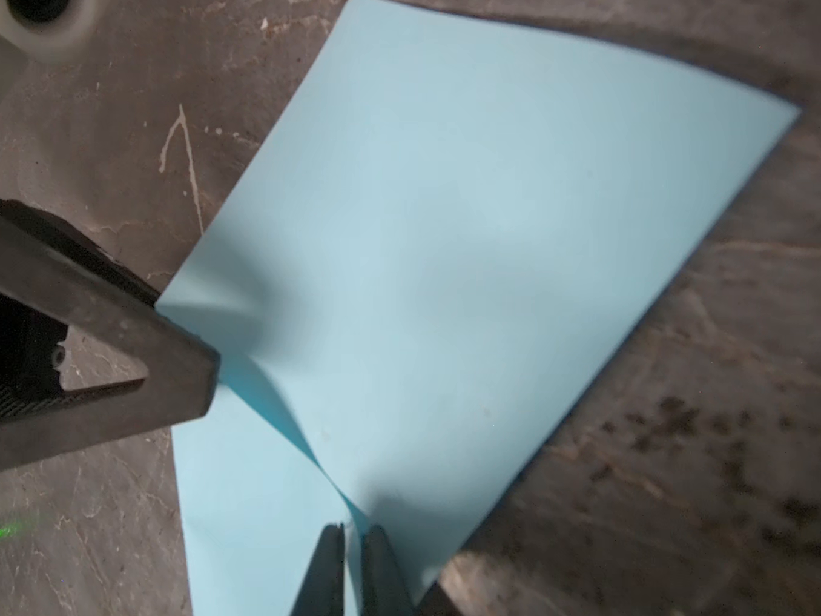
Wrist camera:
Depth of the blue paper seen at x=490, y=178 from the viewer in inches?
3 inches.
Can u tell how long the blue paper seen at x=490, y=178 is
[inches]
7 inches.
